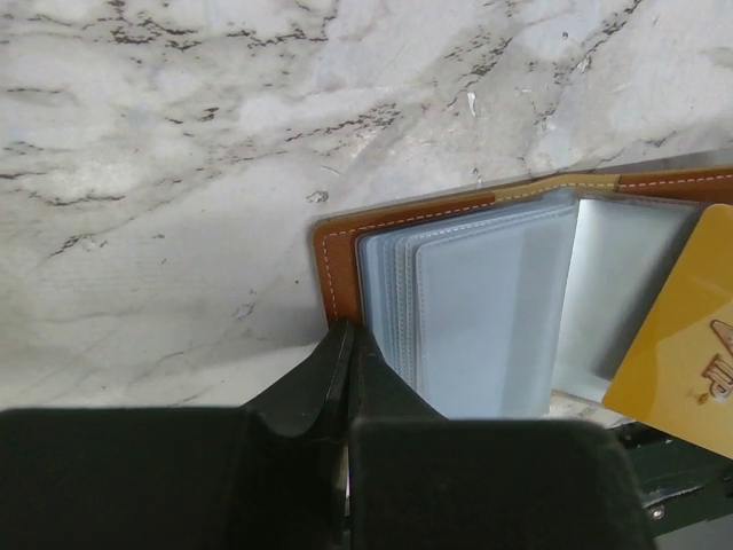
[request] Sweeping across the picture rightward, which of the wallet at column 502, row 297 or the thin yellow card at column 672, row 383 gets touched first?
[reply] the wallet
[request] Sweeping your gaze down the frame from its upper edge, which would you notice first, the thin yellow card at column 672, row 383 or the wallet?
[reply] the wallet
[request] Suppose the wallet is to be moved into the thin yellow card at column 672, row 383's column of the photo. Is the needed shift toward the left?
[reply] no
